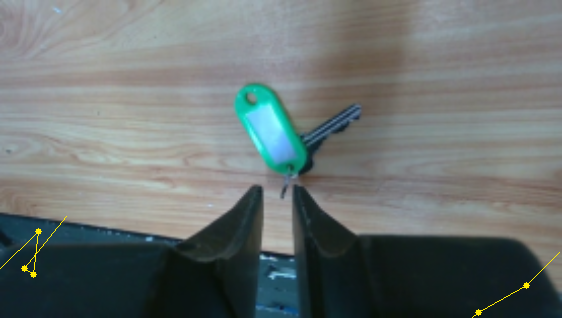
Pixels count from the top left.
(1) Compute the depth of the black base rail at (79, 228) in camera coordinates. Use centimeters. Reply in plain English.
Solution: 25.4 centimeters, roughly.
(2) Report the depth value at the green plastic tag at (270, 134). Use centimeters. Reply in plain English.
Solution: That's 13.5 centimeters.
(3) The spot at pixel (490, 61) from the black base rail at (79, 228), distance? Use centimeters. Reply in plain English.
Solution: Looks like 31.2 centimeters.
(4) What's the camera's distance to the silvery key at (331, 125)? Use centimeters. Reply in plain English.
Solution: The silvery key at (331, 125) sits about 12.6 centimeters away.
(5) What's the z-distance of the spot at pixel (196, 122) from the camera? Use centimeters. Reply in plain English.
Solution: 14.9 centimeters.
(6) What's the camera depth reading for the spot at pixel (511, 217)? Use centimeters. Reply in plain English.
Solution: 12.9 centimeters or so.
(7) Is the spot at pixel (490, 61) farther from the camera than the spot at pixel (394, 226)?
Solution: no
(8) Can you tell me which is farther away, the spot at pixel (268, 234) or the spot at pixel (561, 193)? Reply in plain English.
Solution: It would be the spot at pixel (268, 234).
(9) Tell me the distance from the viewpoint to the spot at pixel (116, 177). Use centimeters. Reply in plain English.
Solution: Roughly 19.7 centimeters from the viewpoint.
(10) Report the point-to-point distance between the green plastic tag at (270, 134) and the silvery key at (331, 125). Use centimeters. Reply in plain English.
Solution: About 2.9 centimeters apart.
